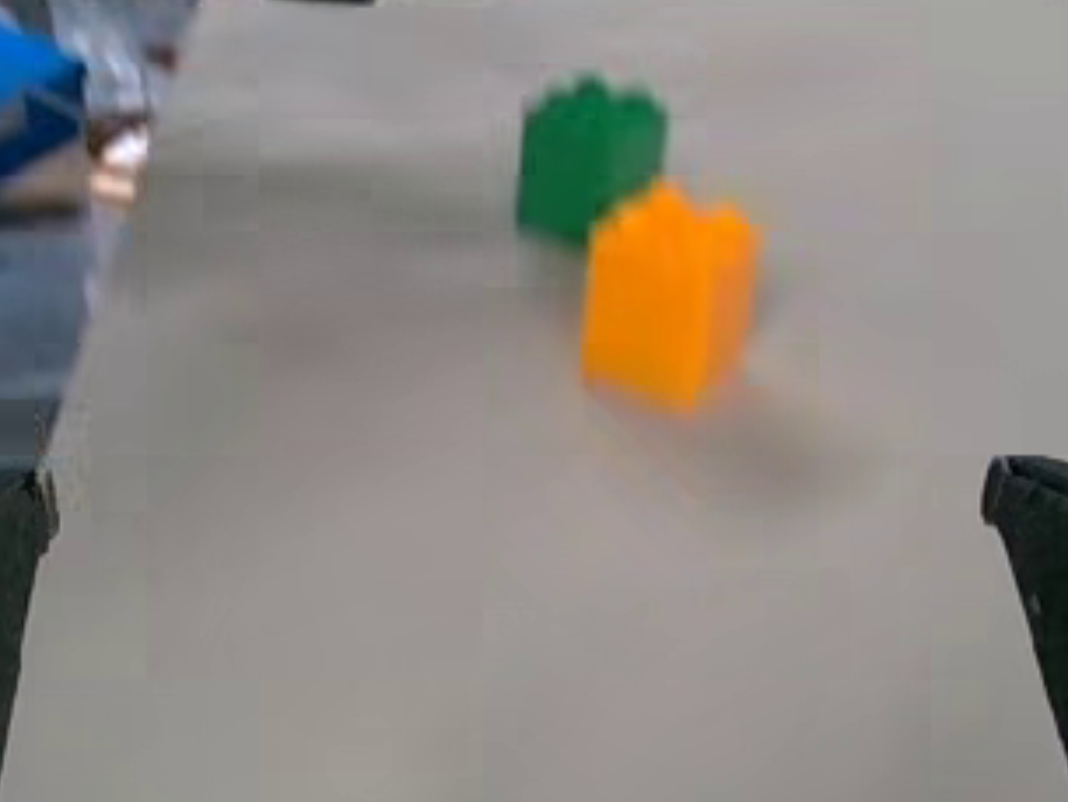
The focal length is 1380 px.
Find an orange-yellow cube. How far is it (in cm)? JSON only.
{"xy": [674, 260], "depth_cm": 32.2}
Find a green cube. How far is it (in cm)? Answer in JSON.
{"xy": [597, 138], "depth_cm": 38.9}
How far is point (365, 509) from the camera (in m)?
0.292
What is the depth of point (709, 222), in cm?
33.0
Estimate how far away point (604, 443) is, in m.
0.320
